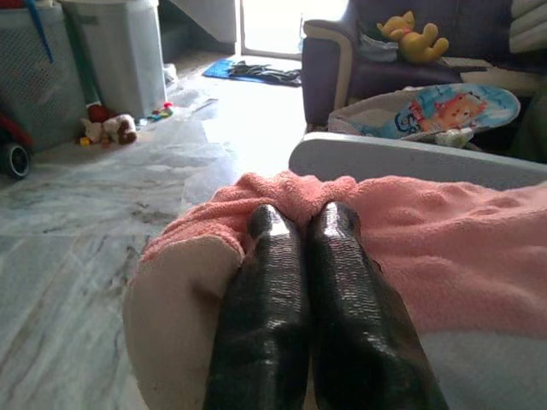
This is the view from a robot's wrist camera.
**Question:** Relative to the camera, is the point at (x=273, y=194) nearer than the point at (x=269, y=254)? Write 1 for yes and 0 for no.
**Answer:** 0

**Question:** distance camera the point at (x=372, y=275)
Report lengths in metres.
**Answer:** roughly 0.064 m

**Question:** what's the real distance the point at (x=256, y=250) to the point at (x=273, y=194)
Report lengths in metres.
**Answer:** roughly 0.032 m

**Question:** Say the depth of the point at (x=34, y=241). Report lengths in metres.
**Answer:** roughly 1.112 m

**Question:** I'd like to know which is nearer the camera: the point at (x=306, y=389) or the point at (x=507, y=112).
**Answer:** the point at (x=306, y=389)

